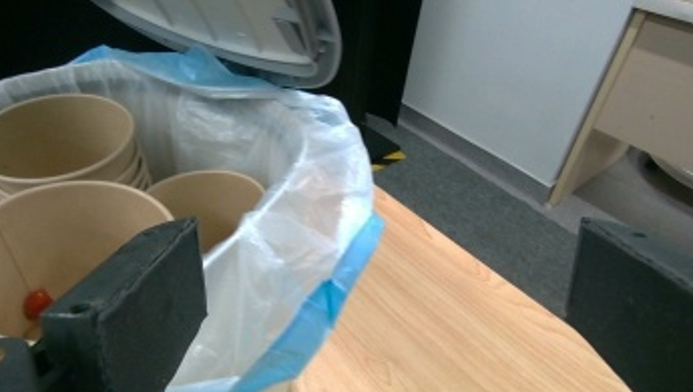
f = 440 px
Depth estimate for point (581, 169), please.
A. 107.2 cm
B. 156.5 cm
B

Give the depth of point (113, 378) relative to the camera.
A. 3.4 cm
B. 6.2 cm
B

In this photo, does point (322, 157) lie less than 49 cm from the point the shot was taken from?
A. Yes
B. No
A

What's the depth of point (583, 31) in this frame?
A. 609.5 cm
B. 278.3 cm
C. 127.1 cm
C

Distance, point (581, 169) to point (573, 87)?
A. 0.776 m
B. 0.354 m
B

